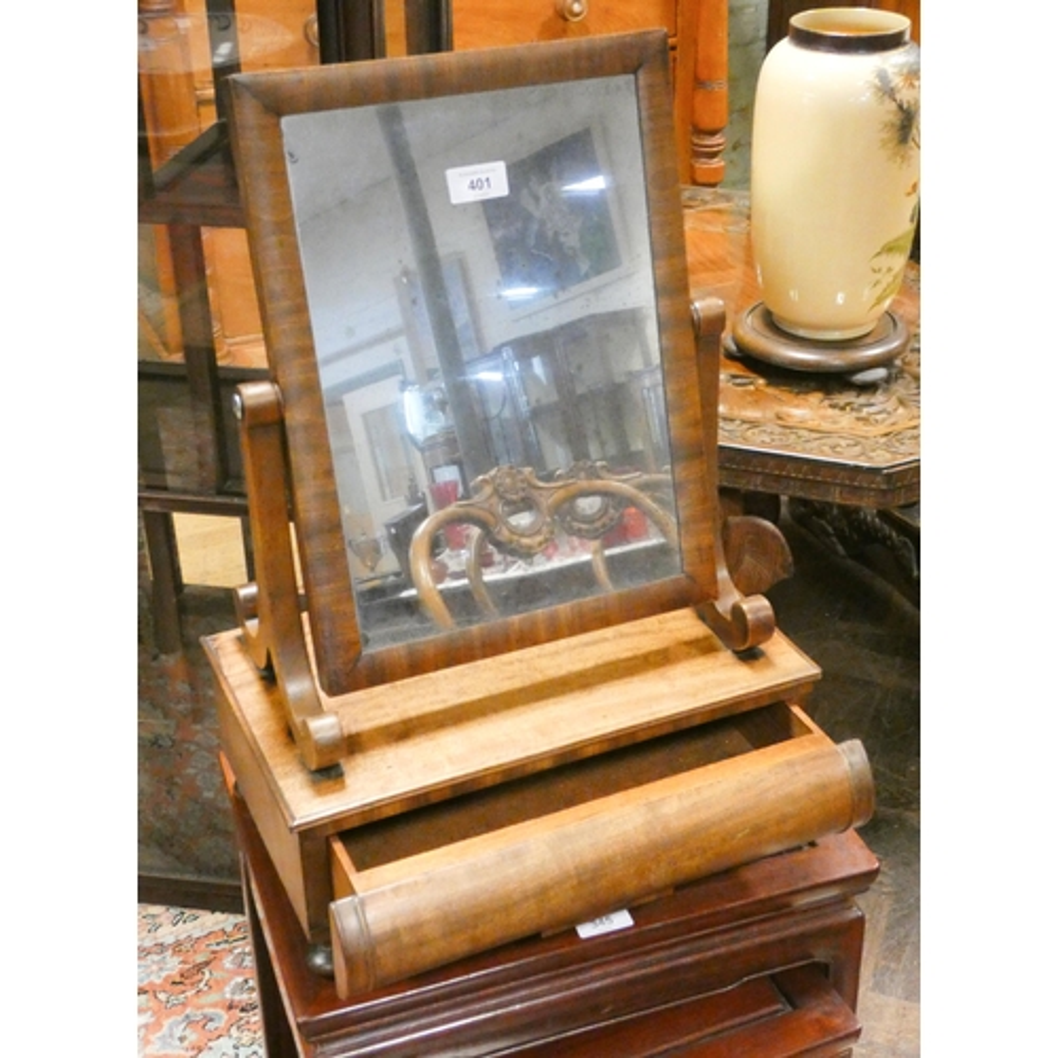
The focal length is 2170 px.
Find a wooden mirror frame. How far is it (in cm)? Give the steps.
Pixel: (307, 386)
Opposite edges: (441, 56), (491, 652)
Apparent size = √((491 - 441)² + (652 - 56)²) = 598 px
True size ≈ 41.7 cm
Depth = focal length × true size / apparent size = 2170 × 41.7 / 598 = 151.3 cm
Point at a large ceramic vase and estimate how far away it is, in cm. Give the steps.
Pixel: (834, 170)
Opposite edges: (822, 339), (847, 9)
Apparent size = √((847 - 822)² + (339 - 9)²) = 331 px
True size ≈ 28.8 cm
Depth = focal length × true size / apparent size = 2170 × 28.8 / 331 = 188.8 cm
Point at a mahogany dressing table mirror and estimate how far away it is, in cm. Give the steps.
Pixel: (494, 521)
Opposite edges: (451, 56), (536, 927)
Apparent size = √((536 - 451)² + (927 - 56)²) = 875 px
True size ≈ 62.0 cm
Depth = focal length × true size / apparent size = 2170 × 62.0 / 875 = 153.8 cm
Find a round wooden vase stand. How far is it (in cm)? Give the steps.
Pixel: (817, 350)
Opposite edges: (731, 339), (904, 350)
Apparent size = √((904 - 731)² + (350 - 339)²) = 173 px
True size ≈ 16.3 cm
Depth = focal length × true size / apparent size = 2170 × 16.3 / 173 = 204.5 cm
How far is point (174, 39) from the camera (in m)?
1.871
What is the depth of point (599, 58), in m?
1.536
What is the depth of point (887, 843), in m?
2.397
